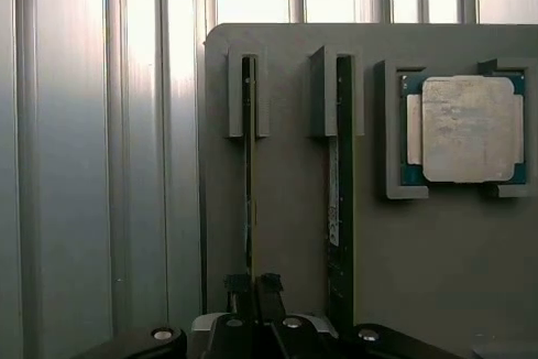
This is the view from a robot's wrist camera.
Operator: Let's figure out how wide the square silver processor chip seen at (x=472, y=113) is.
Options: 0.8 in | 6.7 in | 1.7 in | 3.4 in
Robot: 1.7 in
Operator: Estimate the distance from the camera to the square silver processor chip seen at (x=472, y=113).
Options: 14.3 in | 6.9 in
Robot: 6.9 in
